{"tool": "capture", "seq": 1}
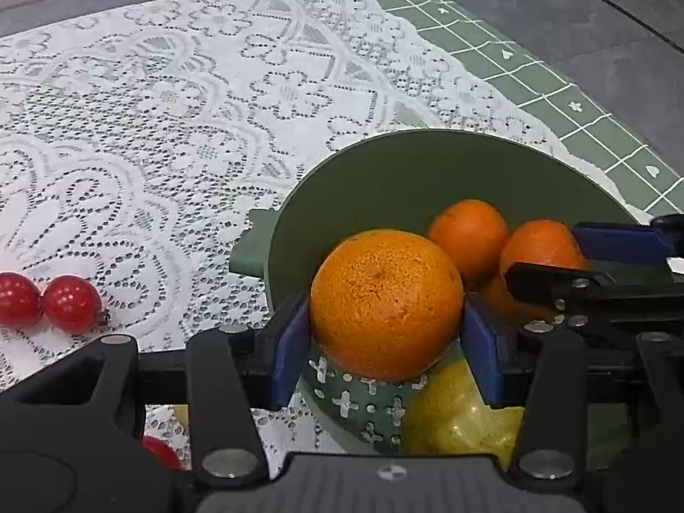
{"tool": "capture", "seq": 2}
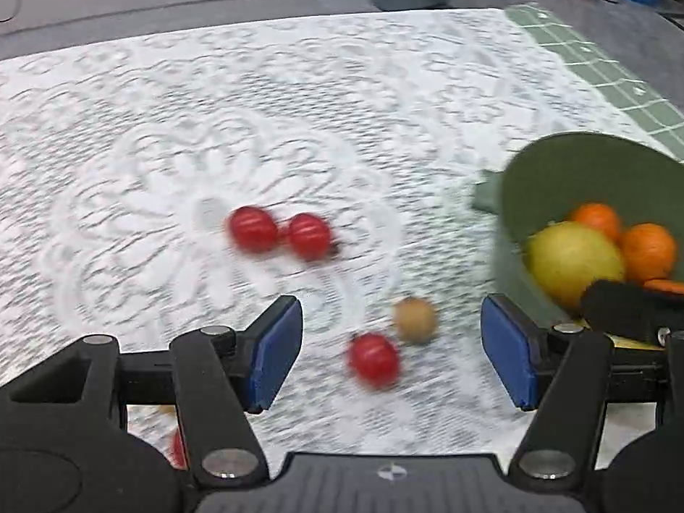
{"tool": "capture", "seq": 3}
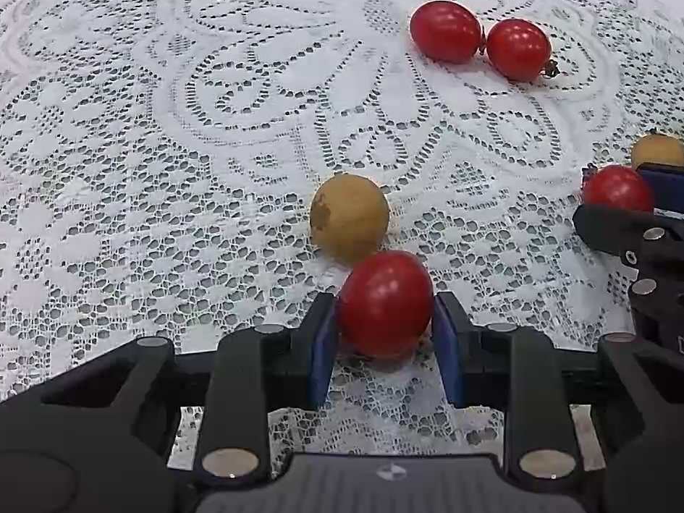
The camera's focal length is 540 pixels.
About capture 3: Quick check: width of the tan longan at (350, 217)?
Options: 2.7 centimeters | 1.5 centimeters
2.7 centimeters
